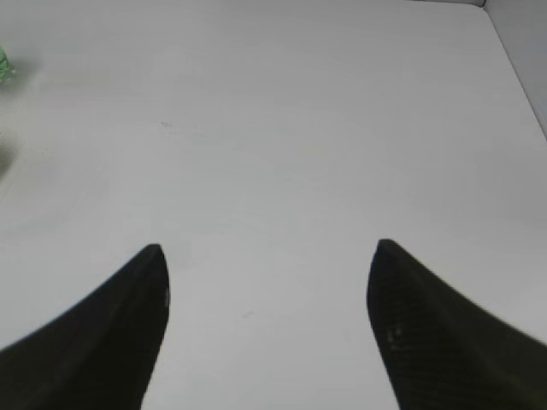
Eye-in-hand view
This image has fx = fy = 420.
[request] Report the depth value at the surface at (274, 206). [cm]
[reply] 38.5 centimetres from the camera.
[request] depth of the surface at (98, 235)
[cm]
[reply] Close to 36.3 centimetres.
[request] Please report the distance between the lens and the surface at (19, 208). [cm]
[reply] 37.8 centimetres.
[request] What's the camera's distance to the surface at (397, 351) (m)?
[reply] About 0.102 metres from the camera.
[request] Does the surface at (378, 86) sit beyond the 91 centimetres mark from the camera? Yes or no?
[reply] no
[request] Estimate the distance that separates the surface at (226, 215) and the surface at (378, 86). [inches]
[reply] ~9.7 inches
